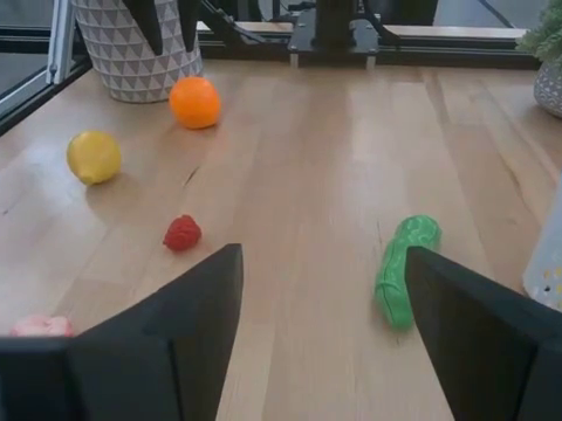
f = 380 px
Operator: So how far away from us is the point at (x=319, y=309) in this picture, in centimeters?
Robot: ~24 cm
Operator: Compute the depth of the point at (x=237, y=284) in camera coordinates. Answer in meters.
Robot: ~0.10 m
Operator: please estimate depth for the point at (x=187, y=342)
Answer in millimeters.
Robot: ~65 mm
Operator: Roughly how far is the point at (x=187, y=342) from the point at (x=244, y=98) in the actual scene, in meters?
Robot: ~0.43 m
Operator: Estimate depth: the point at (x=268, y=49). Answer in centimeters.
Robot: ~55 cm
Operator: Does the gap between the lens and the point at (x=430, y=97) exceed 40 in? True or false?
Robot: false
